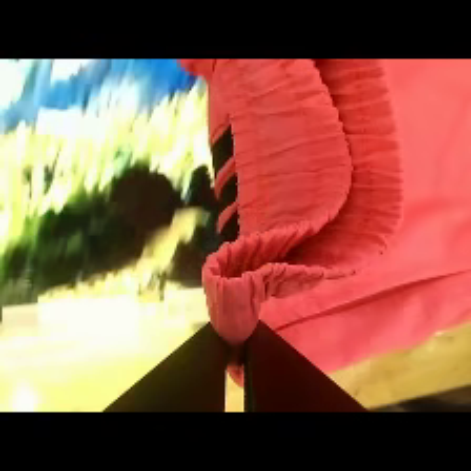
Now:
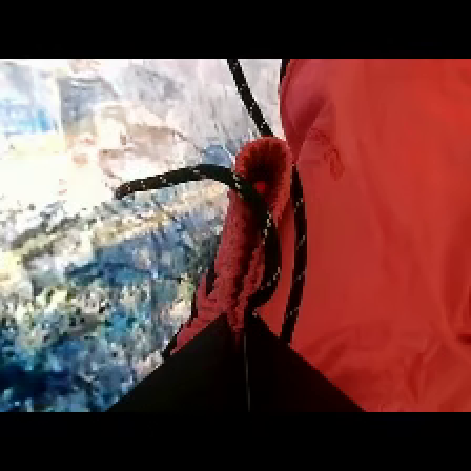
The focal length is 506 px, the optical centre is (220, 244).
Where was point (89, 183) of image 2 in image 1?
out of view
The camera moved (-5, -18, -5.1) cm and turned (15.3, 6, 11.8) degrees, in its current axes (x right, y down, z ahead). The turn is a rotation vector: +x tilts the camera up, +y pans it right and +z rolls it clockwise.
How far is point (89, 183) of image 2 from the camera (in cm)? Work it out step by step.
In image 1: out of view, so can't triangulate
Depth by eye ~ 26.4 cm
